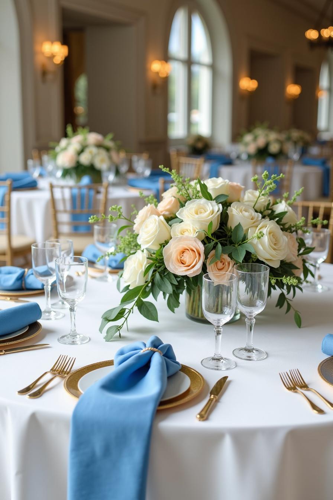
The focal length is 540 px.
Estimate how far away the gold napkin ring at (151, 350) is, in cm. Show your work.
Opposite edges: (141, 350), (162, 353)
Physical span ~ 4.6 cm
Apparent span = sqrt((162 - 141)**2 + (353 - 350)**2) = 21 px
Distance from the camera = focal length * physical span / apparent span = 540 * 4.6 / 21 = 118.3 cm
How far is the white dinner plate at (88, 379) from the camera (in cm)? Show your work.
Opposite edges: (79, 379), (189, 388)
Physical span ~ 23.0 cm
Apparent span = sqrt((189 - 79)**2 + (388 - 379)**2) = 110 px
Distance from the camera = focal length * physical span / apparent span = 540 * 23.0 / 110 = 112.9 cm
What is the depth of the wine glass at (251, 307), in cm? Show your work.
Opposite edges: (251, 262), (249, 360)
Physical span ~ 22.0 cm
Apparent span = sqrt((251 - 249)**2 + (360 - 262)**2) = 98 px
Distance from the camera = focal length * physical span / apparent span = 540 * 22.0 / 98 = 121.2 cm
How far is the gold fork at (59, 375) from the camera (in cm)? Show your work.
Opposite edges: (30, 398), (75, 358)
Physical span ~ 13.4 cm
Apparent span = sqrt((75 - 30)**2 + (398 - 358)**2) = 60 px
Distance from the camera = focal length * physical span / apparent span = 540 * 13.4 / 60 = 120.6 cm
